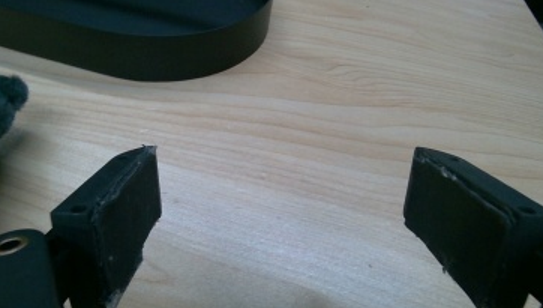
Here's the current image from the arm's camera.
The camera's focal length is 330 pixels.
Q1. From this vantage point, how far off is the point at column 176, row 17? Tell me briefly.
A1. The camera is separated from the point at column 176, row 17 by 22.2cm.

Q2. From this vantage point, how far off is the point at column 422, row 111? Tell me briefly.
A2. The camera is separated from the point at column 422, row 111 by 20.4cm.

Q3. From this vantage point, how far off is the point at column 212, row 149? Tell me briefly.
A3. The camera is separated from the point at column 212, row 149 by 16.0cm.

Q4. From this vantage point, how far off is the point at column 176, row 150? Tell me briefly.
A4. The camera is separated from the point at column 176, row 150 by 15.6cm.

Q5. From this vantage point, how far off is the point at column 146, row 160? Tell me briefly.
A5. The camera is separated from the point at column 146, row 160 by 8.5cm.

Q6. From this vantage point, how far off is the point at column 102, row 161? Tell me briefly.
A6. The camera is separated from the point at column 102, row 161 by 14.6cm.

